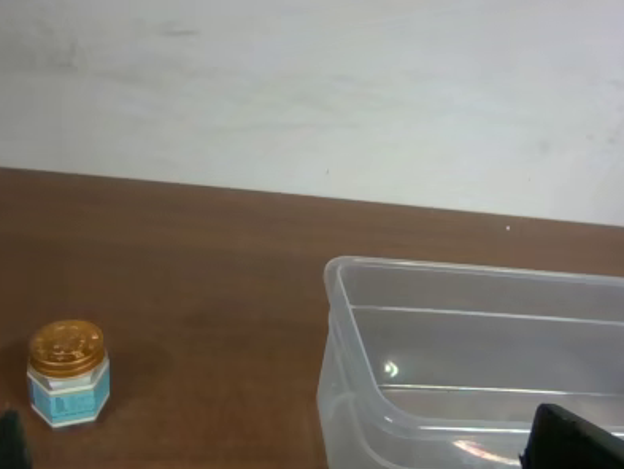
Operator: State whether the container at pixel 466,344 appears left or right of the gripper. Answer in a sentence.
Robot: The lateral correction needed for the container at pixel 466,344 is to the right.
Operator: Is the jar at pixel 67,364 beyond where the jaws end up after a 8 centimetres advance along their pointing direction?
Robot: Yes.
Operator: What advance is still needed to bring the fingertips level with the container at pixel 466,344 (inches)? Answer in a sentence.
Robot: In the gripper's forward direction, the gap from the tips to the container at pixel 466,344 measures 8.6 inches.
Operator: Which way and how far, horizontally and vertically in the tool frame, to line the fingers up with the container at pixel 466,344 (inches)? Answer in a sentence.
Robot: The sideways and vertical offset from the gripper's axis to the container at pixel 466,344 is 4.9 inches right and 5.5 inches down.
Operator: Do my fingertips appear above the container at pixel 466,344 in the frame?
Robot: No.
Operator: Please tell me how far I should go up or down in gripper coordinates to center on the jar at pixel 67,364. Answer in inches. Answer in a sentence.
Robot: The gripper's vertical error to the jar at pixel 67,364, expressed in its own frame, is 4.0 inches down.
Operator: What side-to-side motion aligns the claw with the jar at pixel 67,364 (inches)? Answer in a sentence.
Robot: The arm's lateral step to align the jaws with the jar at pixel 67,364 is 4.5 inches left.
